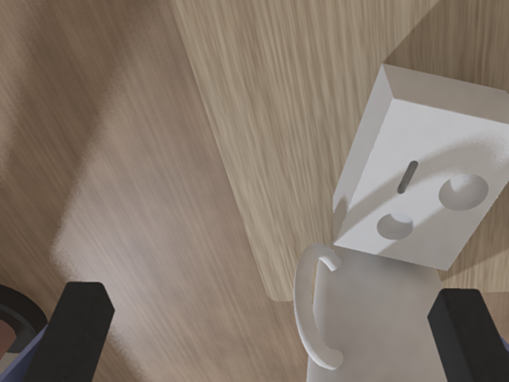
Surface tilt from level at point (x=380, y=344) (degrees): 89°
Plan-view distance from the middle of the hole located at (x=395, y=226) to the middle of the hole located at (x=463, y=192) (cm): 4 centimeters
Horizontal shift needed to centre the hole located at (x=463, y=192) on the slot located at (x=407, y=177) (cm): 3 centimeters
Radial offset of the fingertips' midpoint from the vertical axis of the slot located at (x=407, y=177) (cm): 6 centimeters
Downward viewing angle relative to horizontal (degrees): 53°
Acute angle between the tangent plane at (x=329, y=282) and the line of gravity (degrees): 3°
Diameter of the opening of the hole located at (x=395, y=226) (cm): 2 centimeters
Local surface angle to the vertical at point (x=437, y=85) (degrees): 0°
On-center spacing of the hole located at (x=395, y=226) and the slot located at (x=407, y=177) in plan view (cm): 3 centimeters
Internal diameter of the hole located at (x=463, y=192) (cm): 2 centimeters
